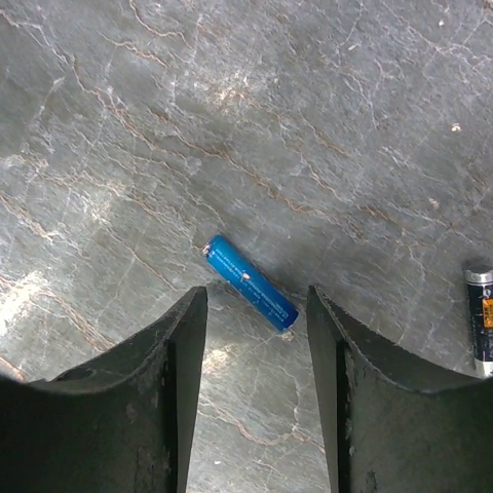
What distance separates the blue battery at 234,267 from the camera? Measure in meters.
0.145
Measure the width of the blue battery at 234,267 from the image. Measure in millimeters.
10
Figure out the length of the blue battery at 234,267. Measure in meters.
0.042
